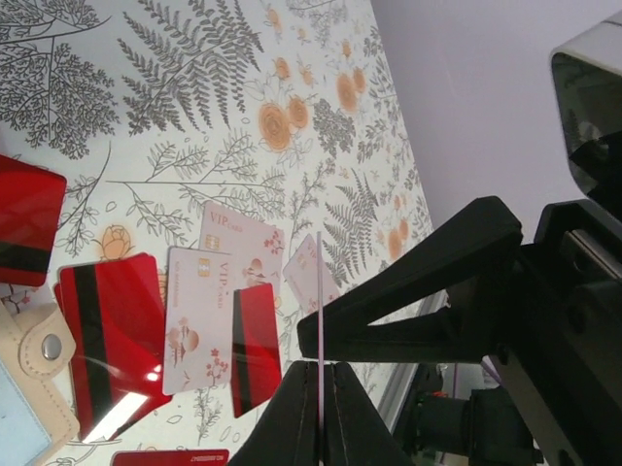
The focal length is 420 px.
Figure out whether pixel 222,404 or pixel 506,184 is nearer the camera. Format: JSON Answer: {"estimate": "pixel 222,404"}
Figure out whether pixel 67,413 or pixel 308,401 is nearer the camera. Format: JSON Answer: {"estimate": "pixel 308,401"}
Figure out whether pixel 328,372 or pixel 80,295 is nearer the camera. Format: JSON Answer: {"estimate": "pixel 328,372"}
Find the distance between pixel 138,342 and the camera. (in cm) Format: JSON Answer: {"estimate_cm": 23.1}
